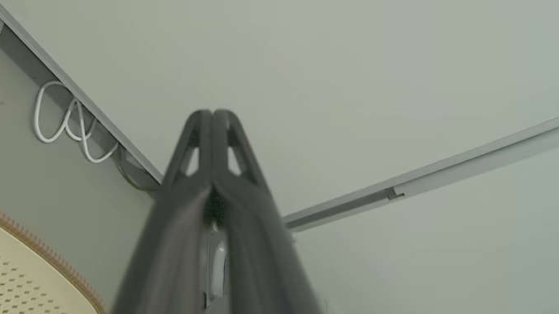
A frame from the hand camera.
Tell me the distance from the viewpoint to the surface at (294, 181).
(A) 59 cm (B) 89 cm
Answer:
B
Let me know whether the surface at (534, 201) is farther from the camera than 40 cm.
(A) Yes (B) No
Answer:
A
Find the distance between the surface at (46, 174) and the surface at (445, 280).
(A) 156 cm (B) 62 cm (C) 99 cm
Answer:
C
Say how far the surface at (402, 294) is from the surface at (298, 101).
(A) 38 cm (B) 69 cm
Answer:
B
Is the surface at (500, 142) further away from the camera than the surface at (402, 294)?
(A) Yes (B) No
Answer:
B
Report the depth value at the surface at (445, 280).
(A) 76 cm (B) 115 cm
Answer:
B
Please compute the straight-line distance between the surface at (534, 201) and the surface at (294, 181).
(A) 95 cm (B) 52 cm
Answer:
B
